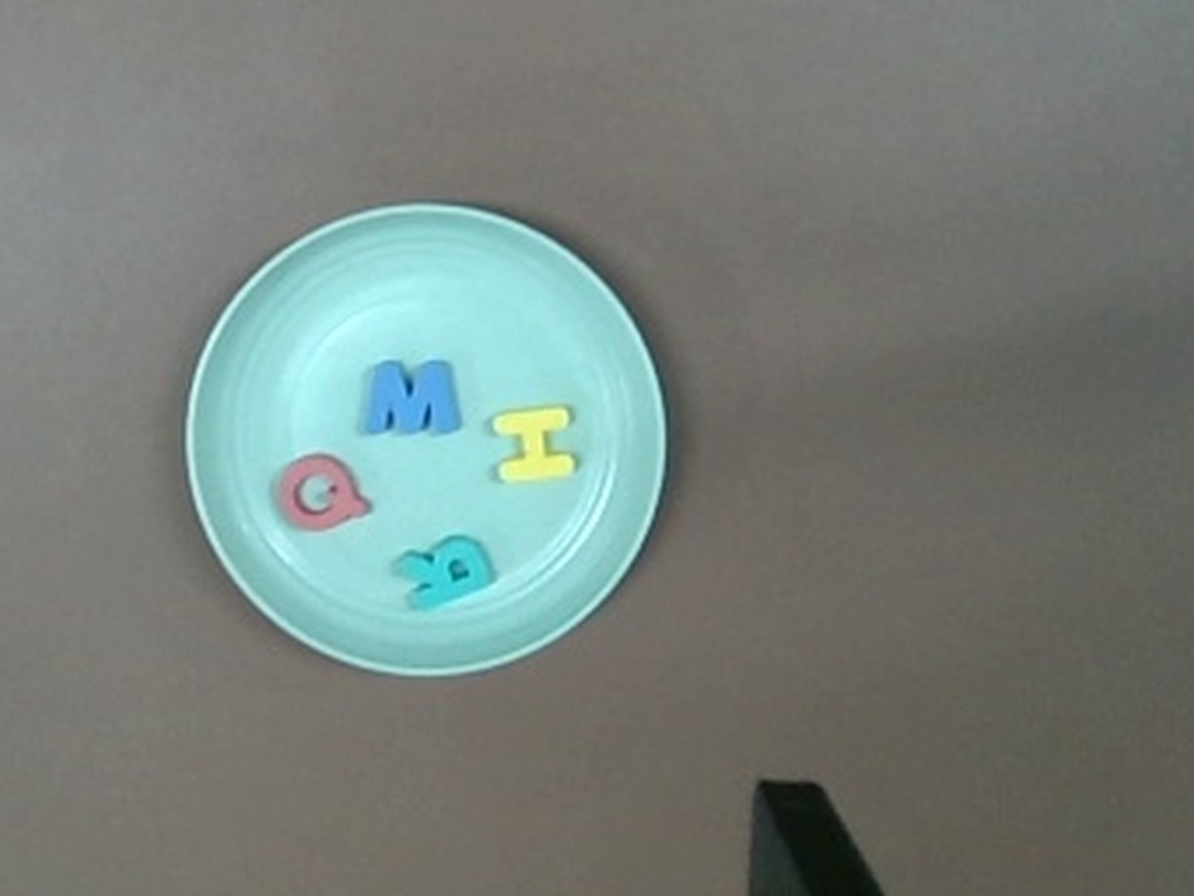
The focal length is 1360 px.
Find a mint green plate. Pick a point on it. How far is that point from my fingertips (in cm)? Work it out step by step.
Where the fingertips would meet: at (356, 846), depth ≈ 16.4 cm
Mint green plate: at (467, 565), depth ≈ 58.6 cm
Forward = object depth − fingertip depth = 58.6 − 16.4 = 42.2 cm
Right of the fingertips ≈ 2.1 cm
Down from the fingertips ≈ 3.8 cm
Straight-line distance = √(forward² + right² + down²) = √(42.2² + 2.1² + 3.8²) = 42.4 cm
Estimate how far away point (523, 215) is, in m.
0.580
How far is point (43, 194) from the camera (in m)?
0.584
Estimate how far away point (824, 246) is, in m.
0.579
